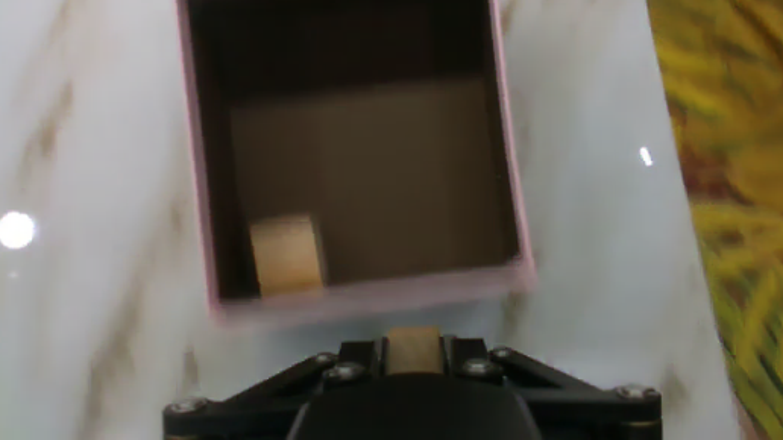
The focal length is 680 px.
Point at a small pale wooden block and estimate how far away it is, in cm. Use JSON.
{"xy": [284, 235], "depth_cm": 34.1}
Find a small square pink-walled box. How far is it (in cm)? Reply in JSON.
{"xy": [351, 119], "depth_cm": 37.0}
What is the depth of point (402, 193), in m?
0.37
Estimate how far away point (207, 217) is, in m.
0.31
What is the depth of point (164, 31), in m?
0.37
